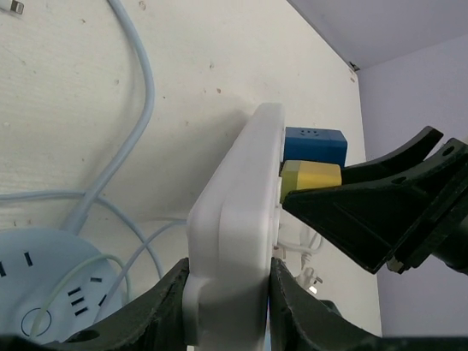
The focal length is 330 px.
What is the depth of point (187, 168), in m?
0.313
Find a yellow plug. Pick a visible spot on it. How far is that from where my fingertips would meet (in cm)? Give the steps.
Where the fingertips would meet: at (231, 263), depth ≈ 14.8 cm
Yellow plug: at (300, 175), depth ≈ 24.6 cm
Forward = object depth - fingertip depth = 24.6 - 14.8 = 9.8 cm
Right of the fingertips ≈ 4.5 cm
Down from the fingertips ≈ -4.9 cm
Total distance = √(forward² + right² + down²) = √(9.8² + 4.5² + (-4.9)²) = 11.8 cm
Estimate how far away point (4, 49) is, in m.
0.198
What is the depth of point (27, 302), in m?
0.170
